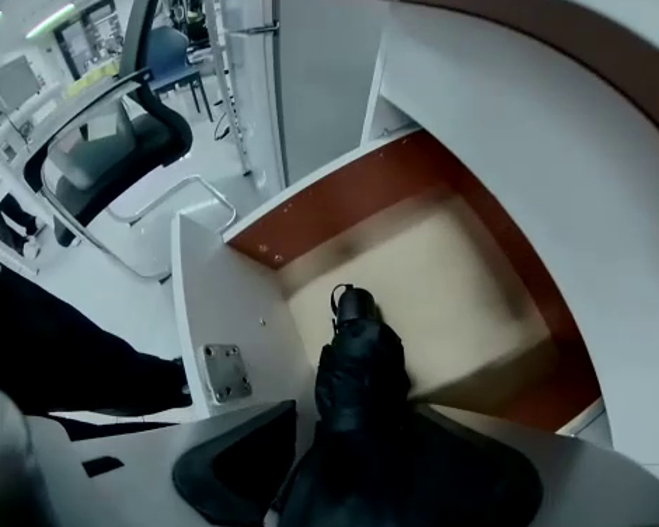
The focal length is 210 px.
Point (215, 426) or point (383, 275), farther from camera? Point (383, 275).
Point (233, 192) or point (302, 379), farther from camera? Point (233, 192).
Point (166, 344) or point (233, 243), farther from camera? Point (166, 344).
